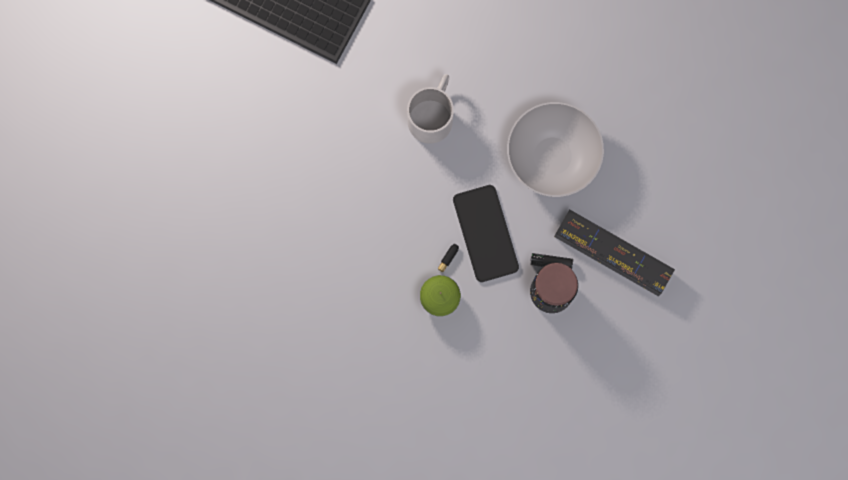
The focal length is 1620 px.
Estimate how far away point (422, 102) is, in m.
2.756
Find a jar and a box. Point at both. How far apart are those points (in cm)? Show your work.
Jar: pixel (554, 288), depth ≈ 260.1 cm
Box: pixel (614, 253), depth ≈ 268.4 cm
Difference across the image ≈ 12.0 cm
Depth difference = 268.4 − 260.1 = 8.3 cm
Distance = √(difference across the image² + depth difference²) = √(12.0² + 8.3²) = 14.6 cm
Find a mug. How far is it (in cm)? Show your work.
Position in the image: (431, 113)
Opposite edges: (426, 87), (434, 142)
Apparent span = √((434 − 426)² + (142 − 87)²) = 56 px
Actual span ≈ 9.3 cm
Depth = focal length × actual span ÷ apparent span = 1620 × 9.3 ÷ 56 = 269.0 cm
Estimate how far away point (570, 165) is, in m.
2.740
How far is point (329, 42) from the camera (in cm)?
276.2
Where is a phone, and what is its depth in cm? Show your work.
Position in the image: (485, 233)
Opposite edges: (472, 189), (498, 277)
Apparent span = √((498 − 472)² + (277 − 189)²) = 92 px
Actual span ≈ 15.6 cm
Depth = focal length × actual span ÷ apparent span = 1620 × 15.6 ÷ 92 = 274.7 cm
